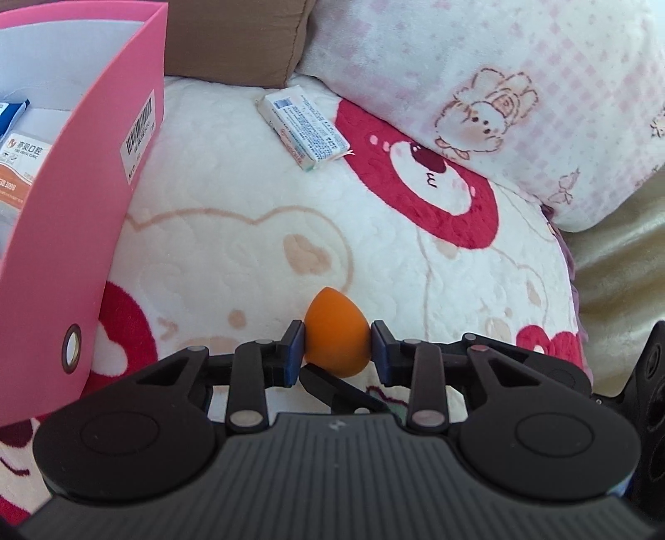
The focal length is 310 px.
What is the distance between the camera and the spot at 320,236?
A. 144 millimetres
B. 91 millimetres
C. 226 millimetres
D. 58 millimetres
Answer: C
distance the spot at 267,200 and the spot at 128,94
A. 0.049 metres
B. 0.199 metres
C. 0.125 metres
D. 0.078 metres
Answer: C
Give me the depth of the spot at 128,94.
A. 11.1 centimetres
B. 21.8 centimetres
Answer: A
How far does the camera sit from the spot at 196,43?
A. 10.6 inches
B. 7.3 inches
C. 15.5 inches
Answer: B
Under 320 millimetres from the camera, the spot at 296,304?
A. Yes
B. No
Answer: A
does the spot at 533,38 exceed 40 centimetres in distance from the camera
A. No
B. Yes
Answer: A
